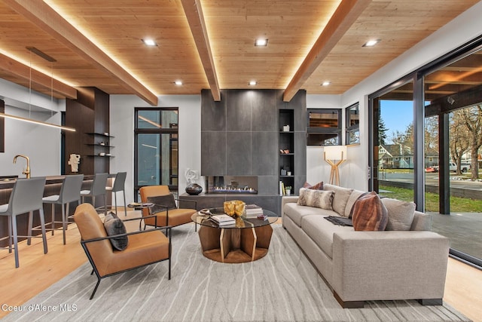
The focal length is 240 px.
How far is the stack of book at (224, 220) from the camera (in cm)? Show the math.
Opposite edges: (212, 220), (235, 219)
Real size ≈ 27.2 cm
Size in pixels = sqrt((235 - 212)^2 + (220 - 219)^2) = 23 px
Depth = focal length * real size / size in pixels = 240 * 27.2 / 23 = 283.8 cm
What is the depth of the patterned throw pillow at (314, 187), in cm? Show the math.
Opposite edges: (303, 185), (323, 185)
Real size ≈ 34.7 cm
Size in pixels = 323 - 303 = 20 px
Depth = focal length * real size / size in pixels = 240 * 34.7 / 20 = 416.4 cm
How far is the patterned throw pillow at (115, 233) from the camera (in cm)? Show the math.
Opposite edges: (109, 212), (124, 250)
Real size ≈ 38.5 cm
Size in pixels = sqrt((124 - 109)^2 + (250 - 212)^2) = 41 px
Depth = focal length * real size / size in pixels = 240 * 38.5 / 41 = 225.4 cm
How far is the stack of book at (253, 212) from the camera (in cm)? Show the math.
Opposite edges: (244, 211), (263, 211)
Real size ≈ 26.5 cm
Size in pixels = 263 - 244 = 19 px
Depth = focal length * real size / size in pixels = 240 * 26.5 / 19 = 334.7 cm
